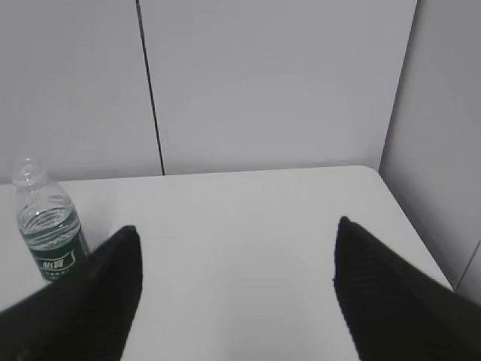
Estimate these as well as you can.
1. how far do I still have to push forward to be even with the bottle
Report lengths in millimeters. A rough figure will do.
Approximately 236 mm.
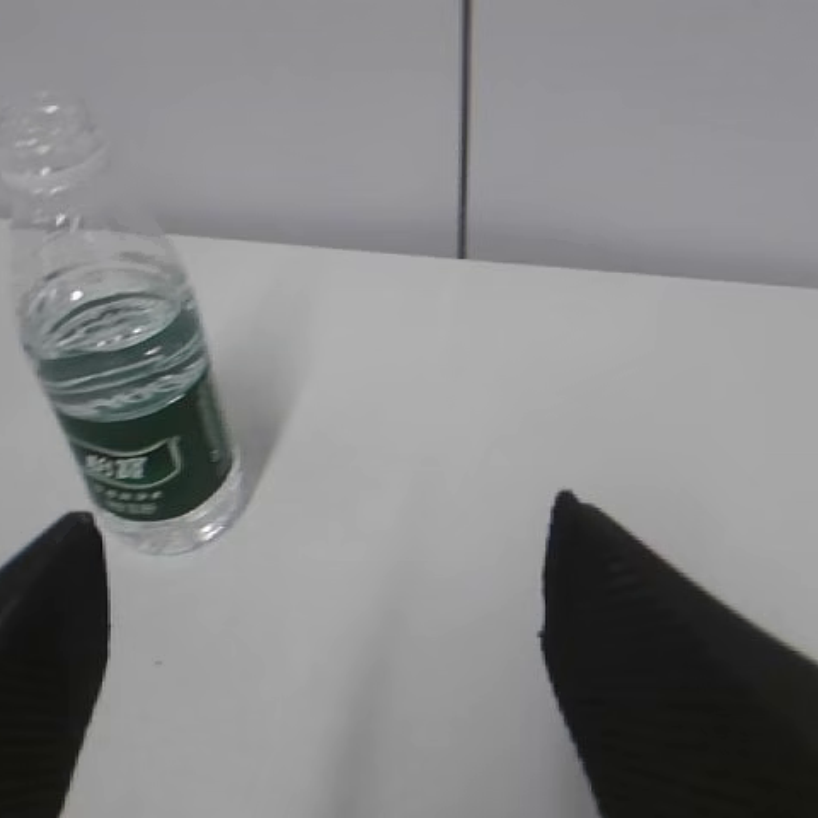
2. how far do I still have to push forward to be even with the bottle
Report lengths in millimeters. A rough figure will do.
Approximately 147 mm.
